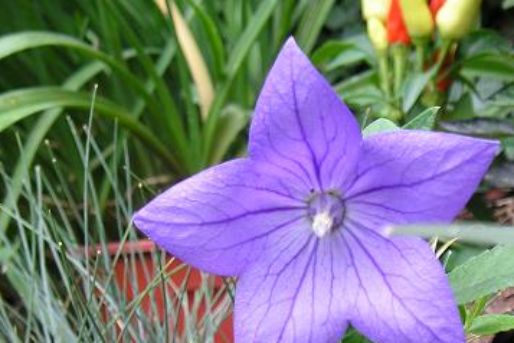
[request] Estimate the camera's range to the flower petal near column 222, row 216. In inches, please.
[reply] 11.8 inches
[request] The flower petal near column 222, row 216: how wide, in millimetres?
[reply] 21 millimetres
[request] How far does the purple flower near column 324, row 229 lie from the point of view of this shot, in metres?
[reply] 0.302 metres
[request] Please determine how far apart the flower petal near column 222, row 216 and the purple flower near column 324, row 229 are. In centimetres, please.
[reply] 2.0 centimetres
